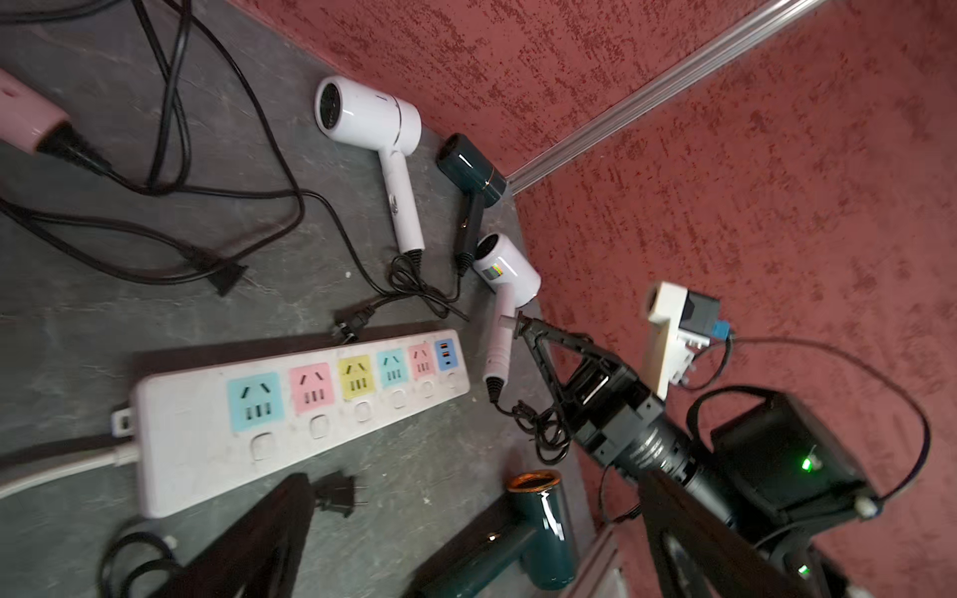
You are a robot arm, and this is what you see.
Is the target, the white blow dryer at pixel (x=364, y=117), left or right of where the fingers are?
Left.
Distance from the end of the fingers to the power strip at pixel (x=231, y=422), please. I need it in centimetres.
21.7 centimetres.
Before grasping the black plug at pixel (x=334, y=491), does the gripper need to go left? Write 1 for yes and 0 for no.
1
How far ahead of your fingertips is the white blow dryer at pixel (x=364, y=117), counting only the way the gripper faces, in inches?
14.7 inches.
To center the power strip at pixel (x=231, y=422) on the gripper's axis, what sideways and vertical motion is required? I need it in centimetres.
16.7 centimetres left; 8.8 centimetres down.
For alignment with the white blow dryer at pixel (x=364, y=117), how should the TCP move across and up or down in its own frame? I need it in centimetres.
12.8 centimetres left; 8.6 centimetres up.
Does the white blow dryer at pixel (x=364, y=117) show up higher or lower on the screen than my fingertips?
Higher.
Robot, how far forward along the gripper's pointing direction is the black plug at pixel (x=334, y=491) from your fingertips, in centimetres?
12.0 centimetres.
